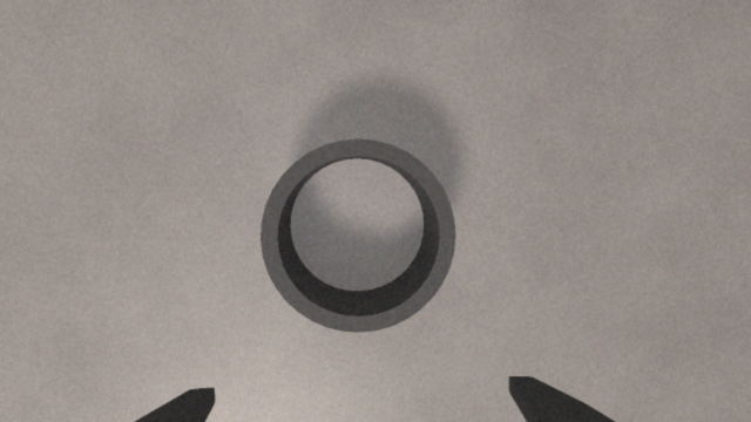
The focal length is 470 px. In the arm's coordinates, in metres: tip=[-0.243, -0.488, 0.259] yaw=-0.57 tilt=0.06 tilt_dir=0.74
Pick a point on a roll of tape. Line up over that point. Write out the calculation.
Roll of tape: pixel (369, 301)
Going straight down, the gripper lands at: (355, 255)
Offset right in the picture ≈ 0.007 m
Offset up in the picture ≈ -0.020 m
Picture right, in the arm's axes = (cos(yaw), sin(yaw)) = (cos(-0.57), sin(-0.57)) = (0.842, -0.540)
Picture up, in the arm's axes = (-sin(yaw), cos(yaw)) = (0.540, 0.842)
Move = offset right · picture right + offset up · picture up = 0.007 · (0.842, -0.540) + (-0.020) · (0.540, 0.842) = (-0.005, -0.021) m
Goal = tip + move = (-0.243, -0.488) + (-0.005, -0.021) = (-0.248, -0.509) m
Distance to move = √((-0.005)² + (-0.021)²) = 0.022 m
Lined up before the move (within 0.02 m)? 0.022 ≥ 0.02, so no
